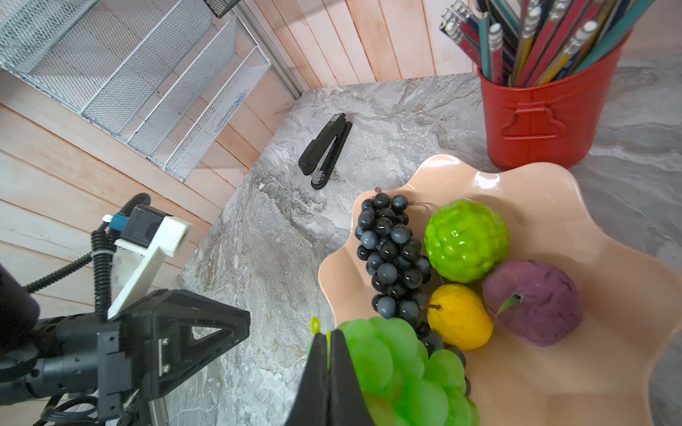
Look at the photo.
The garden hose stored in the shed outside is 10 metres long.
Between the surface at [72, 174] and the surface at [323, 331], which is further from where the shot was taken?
the surface at [72, 174]

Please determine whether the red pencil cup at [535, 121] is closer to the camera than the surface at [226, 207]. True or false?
true

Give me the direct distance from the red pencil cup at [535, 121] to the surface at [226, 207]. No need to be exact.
61cm

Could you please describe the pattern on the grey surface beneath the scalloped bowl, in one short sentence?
It has a marble-like pattern of streaks and veins.

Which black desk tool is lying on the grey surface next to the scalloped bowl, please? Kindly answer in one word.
Stapler

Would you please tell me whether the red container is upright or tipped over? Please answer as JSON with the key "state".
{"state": "upright"}

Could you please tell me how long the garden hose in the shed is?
10 metres

